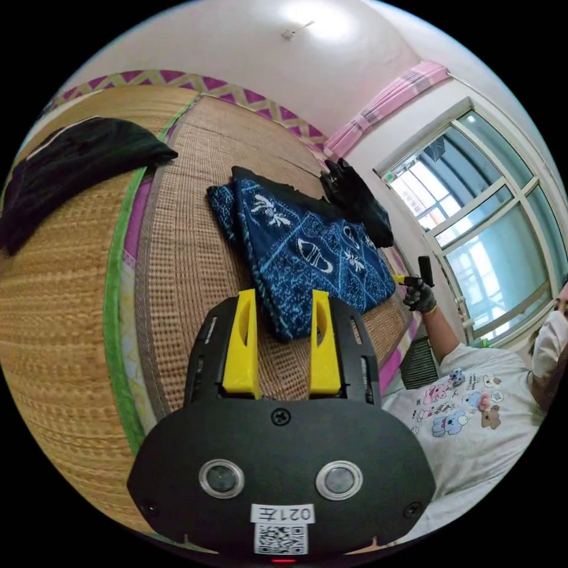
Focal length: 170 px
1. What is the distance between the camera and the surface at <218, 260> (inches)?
7.9
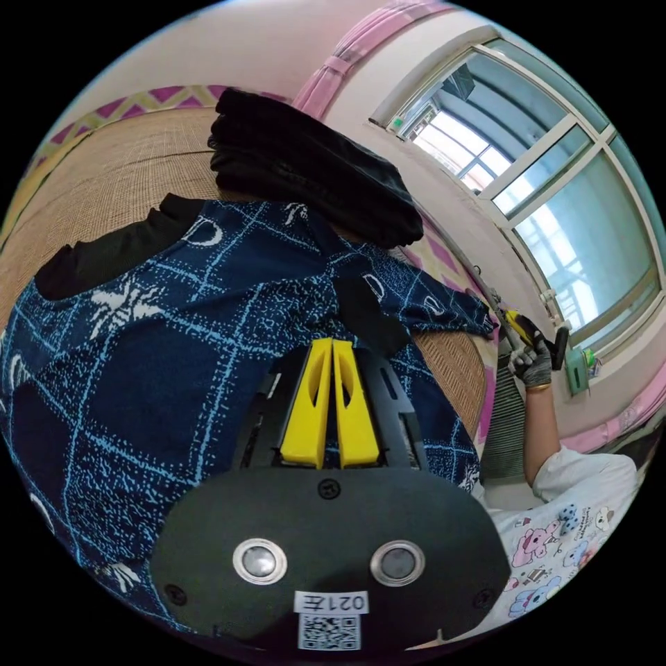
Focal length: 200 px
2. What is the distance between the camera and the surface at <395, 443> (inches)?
2.5
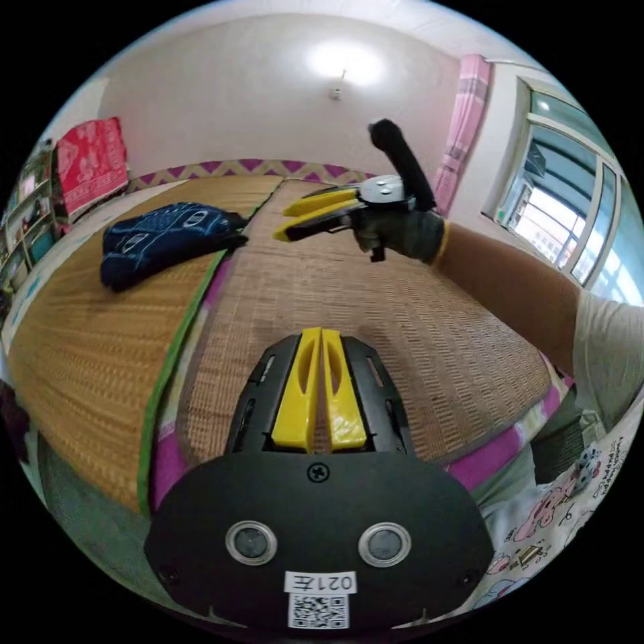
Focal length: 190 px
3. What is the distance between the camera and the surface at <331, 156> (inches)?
49.8
